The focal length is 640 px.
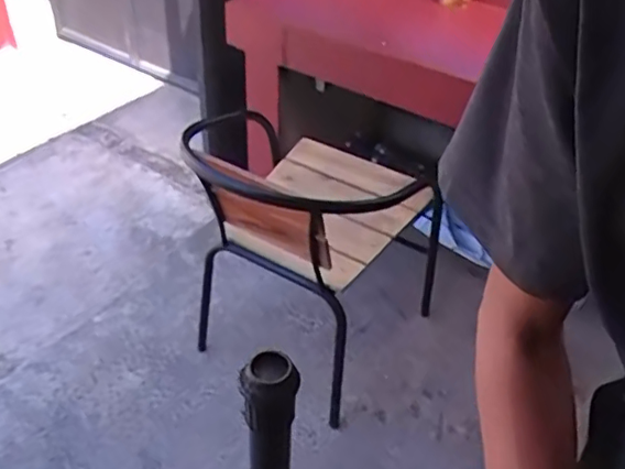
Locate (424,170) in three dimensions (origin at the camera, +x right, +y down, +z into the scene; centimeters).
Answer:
(41.3, -23.8, 235.4)

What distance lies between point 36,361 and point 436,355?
3.540 ft

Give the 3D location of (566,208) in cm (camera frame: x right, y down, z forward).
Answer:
(14.3, -1.5, 36.0)

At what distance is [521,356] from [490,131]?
15.5 cm

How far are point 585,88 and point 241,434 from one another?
4.387ft

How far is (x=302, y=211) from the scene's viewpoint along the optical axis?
117.2 cm

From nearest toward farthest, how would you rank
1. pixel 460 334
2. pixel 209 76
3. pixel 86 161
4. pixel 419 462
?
pixel 419 462, pixel 460 334, pixel 209 76, pixel 86 161

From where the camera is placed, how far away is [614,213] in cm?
31.8

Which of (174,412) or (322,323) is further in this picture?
(322,323)

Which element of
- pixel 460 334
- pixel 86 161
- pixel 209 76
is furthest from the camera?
pixel 86 161

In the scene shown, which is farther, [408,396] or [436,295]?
[436,295]

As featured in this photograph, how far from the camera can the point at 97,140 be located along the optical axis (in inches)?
110.17

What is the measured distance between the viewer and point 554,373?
0.45 meters

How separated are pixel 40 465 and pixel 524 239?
55.81 inches

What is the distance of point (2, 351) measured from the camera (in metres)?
1.97

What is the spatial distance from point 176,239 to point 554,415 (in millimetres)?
1996

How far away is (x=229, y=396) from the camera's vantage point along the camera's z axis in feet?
5.29

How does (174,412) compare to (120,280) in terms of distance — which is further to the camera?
(120,280)

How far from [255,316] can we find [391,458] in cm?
55.4

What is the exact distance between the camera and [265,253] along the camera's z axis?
1.58m

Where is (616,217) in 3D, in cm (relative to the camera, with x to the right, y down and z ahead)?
(15.2, -0.9, 31.9)

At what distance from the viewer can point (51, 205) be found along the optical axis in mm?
2470

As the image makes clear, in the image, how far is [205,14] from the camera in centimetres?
210.3
